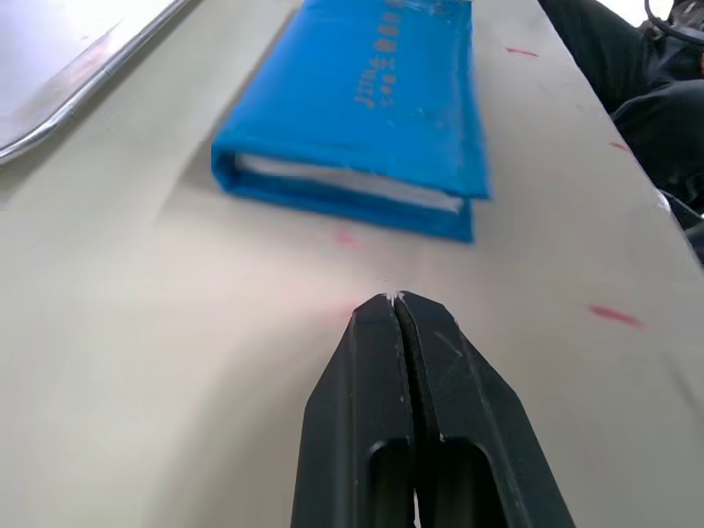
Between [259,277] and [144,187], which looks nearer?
[259,277]

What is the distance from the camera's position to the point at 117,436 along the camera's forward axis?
87 mm

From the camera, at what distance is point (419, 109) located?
0.147 meters

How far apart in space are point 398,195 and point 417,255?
0.019 m

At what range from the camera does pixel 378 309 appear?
0.084 metres

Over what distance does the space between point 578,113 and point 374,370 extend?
8.16 inches

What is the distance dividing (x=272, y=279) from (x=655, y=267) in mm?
130

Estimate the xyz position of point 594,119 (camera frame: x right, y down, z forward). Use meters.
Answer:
(0.121, -0.071, 0.214)

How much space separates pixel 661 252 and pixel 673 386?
58mm

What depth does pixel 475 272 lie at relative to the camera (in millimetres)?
127

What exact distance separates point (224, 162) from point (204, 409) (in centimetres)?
7.2

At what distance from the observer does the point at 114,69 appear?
0.534 ft

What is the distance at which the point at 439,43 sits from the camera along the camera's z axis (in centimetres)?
18.0

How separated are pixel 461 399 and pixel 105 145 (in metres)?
0.137

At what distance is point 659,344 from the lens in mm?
125

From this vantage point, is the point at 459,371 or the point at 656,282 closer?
the point at 459,371

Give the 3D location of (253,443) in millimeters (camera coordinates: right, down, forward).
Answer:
(-20, 37, 89)

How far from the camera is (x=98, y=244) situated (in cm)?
11.6

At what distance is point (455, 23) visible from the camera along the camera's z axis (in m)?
0.198

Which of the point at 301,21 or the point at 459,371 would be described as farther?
the point at 301,21

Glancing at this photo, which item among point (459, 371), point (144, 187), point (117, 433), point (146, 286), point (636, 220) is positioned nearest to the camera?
point (459, 371)

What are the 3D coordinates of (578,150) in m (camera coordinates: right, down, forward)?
(0.100, -0.050, 0.192)

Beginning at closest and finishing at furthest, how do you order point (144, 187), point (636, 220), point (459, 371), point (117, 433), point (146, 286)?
point (459, 371), point (117, 433), point (146, 286), point (144, 187), point (636, 220)
